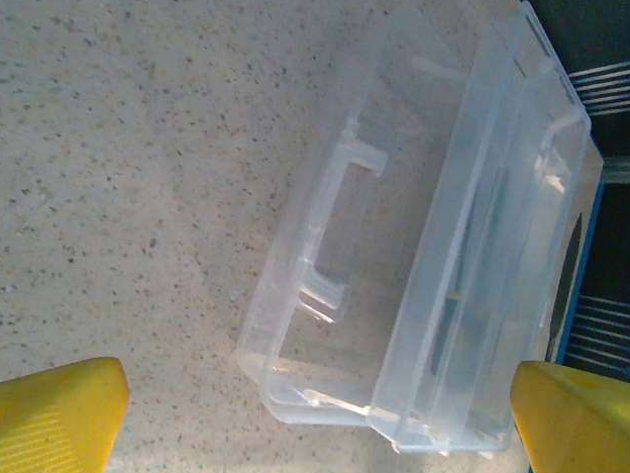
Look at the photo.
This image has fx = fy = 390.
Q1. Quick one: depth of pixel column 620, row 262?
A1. 71.3 centimetres

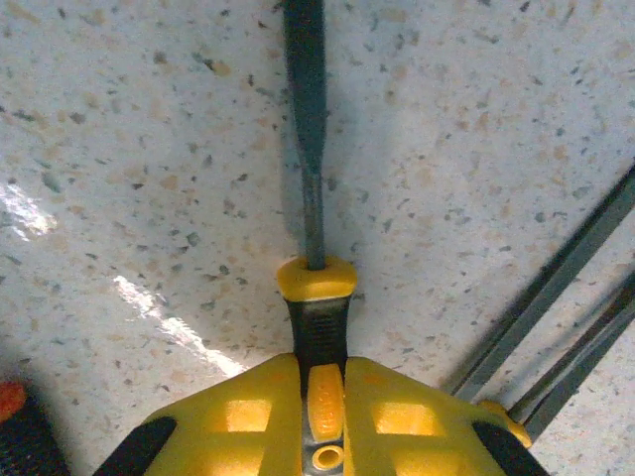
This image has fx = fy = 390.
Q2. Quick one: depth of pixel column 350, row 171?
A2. 8.3 centimetres

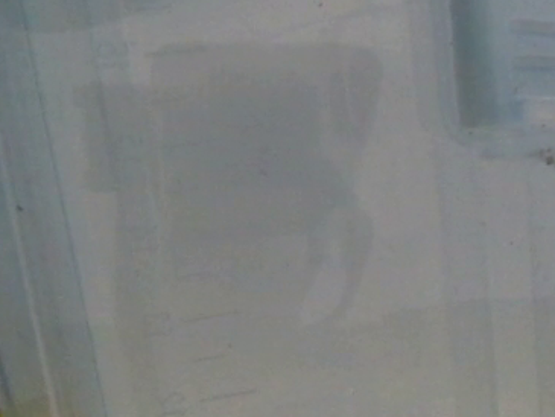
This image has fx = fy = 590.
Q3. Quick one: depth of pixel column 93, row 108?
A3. 19.2 centimetres

